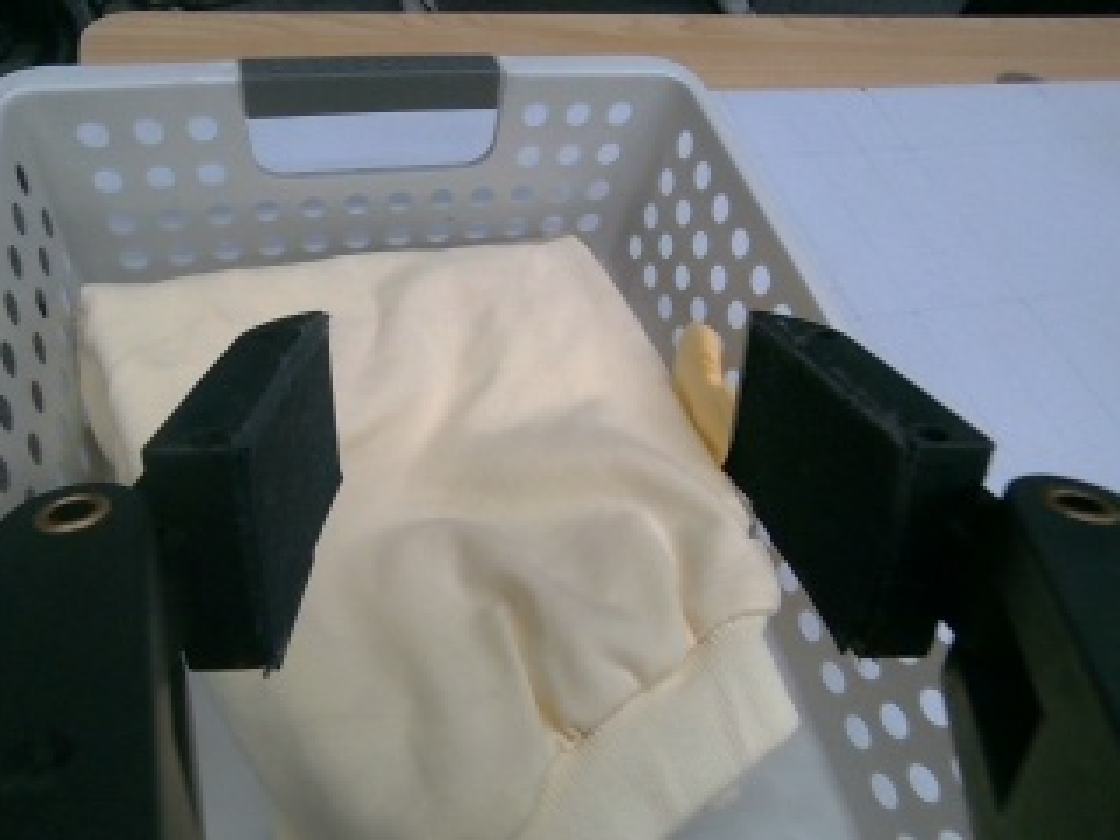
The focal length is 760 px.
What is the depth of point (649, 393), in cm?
23.3
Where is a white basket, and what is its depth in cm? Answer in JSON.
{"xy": [124, 187], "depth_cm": 22.8}
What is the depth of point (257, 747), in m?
0.156
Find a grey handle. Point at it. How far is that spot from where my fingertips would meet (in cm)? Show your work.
Where the fingertips would meet: pixel (531, 387), depth ≈ 10.8 cm
Grey handle: pixel (411, 82), depth ≈ 22.8 cm
Ahead = object depth - fingertip depth = 22.8 - 10.8 = 12.0 cm
Right of the fingertips ≈ -3.1 cm
Down from the fingertips ≈ -9.7 cm
Distance = √(ahead² + right² + down²) = √(12.0² + (-3.1)² + (-9.7)²) = 15.7 cm
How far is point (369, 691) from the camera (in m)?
0.160
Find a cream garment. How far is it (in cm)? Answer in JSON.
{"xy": [526, 691], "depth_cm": 16.4}
